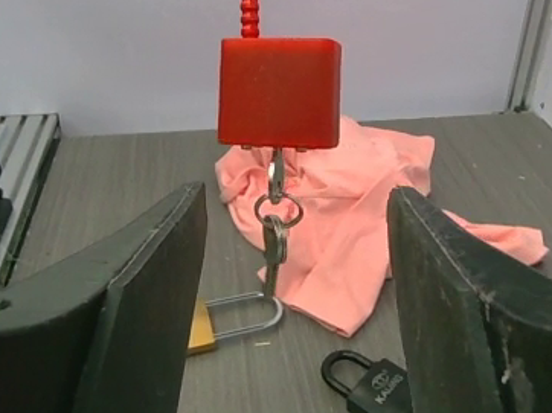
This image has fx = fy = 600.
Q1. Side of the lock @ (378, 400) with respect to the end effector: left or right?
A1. Right.

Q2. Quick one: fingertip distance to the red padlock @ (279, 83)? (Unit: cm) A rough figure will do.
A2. 3 centimetres.

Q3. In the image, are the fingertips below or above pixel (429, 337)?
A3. Above.

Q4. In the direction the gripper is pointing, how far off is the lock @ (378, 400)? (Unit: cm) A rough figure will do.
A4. 5 centimetres.

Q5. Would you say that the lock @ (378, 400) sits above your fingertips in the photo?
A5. No.

